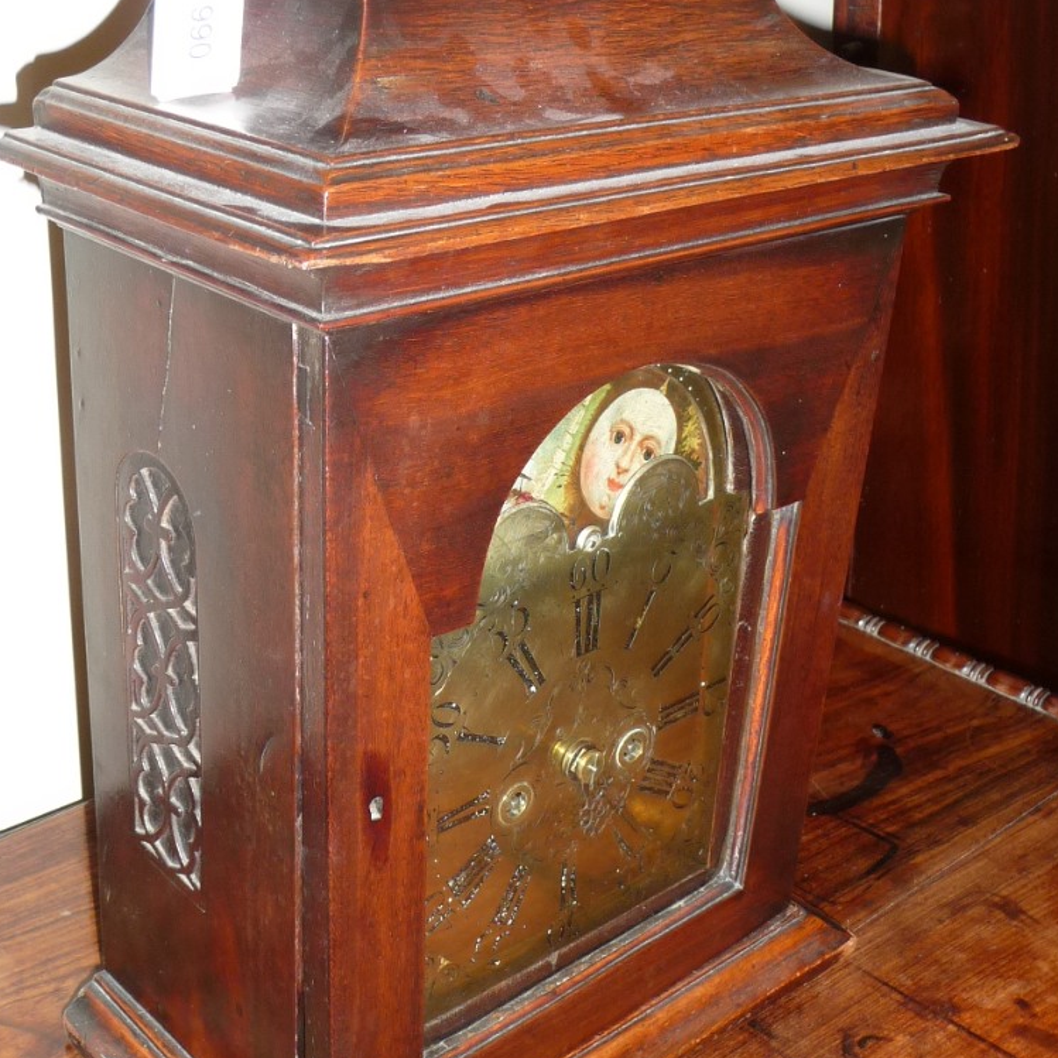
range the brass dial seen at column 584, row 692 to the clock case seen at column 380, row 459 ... 137 millimetres
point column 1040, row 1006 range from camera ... 743 millimetres
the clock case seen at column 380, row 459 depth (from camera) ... 573 millimetres
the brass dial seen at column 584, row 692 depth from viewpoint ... 678 millimetres
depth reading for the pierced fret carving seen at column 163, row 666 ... 662 millimetres
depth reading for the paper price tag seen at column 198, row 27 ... 589 millimetres
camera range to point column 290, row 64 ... 583 millimetres
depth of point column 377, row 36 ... 568 millimetres
